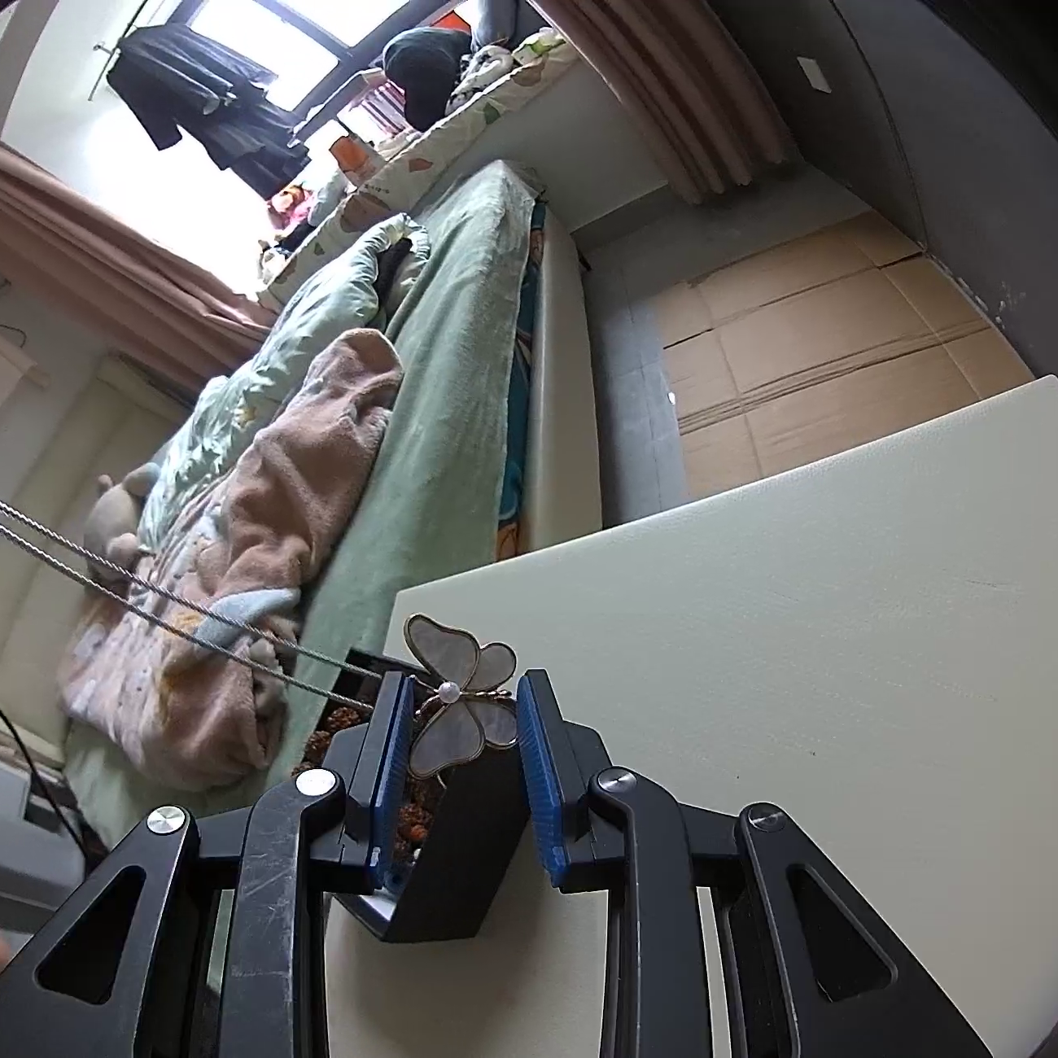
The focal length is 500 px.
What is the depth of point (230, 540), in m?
0.496
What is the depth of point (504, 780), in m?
0.192
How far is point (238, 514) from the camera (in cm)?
50.0
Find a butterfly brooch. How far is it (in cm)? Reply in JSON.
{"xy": [474, 718], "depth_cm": 12.2}
